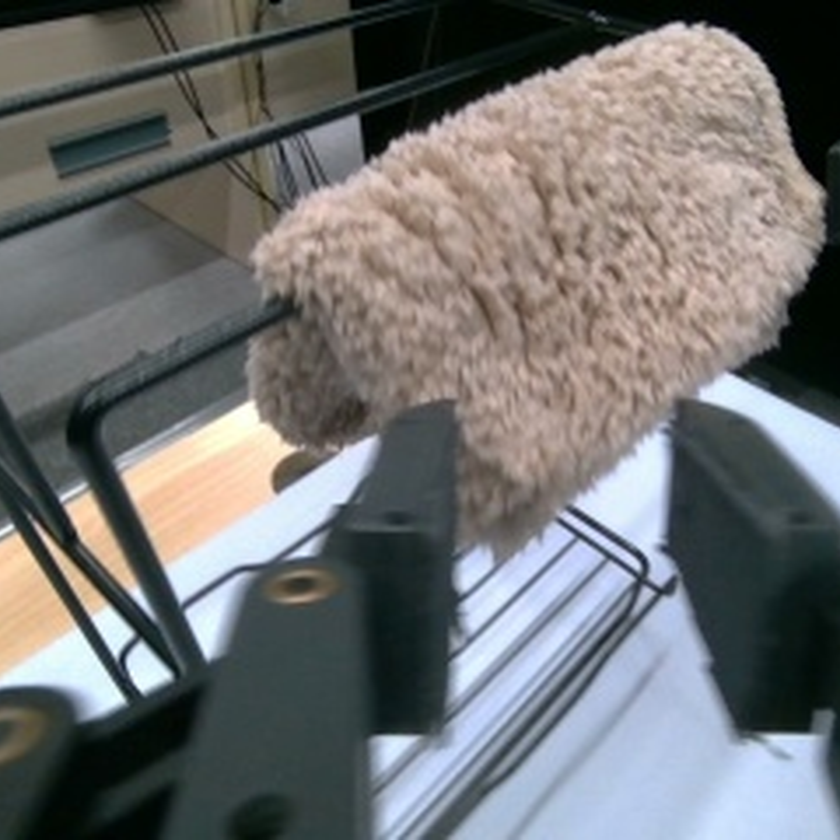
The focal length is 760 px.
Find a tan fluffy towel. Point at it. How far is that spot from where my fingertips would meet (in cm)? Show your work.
Where the fingertips would meet: at (552, 470), depth ≈ 11.4 cm
Tan fluffy towel: at (551, 264), depth ≈ 14.5 cm
Ahead = object depth − fingertip depth = 14.5 − 11.4 = 3.1 cm
Right of the fingertips ≈ 0.3 cm
Down from the fingertips ≈ -3.7 cm
Distance = √(ahead² + right² + down²) = √(3.1² + 0.3² + (-3.7)²) = 4.8 cm
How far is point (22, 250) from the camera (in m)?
1.747
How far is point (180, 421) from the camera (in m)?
1.422
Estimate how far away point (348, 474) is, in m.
0.447
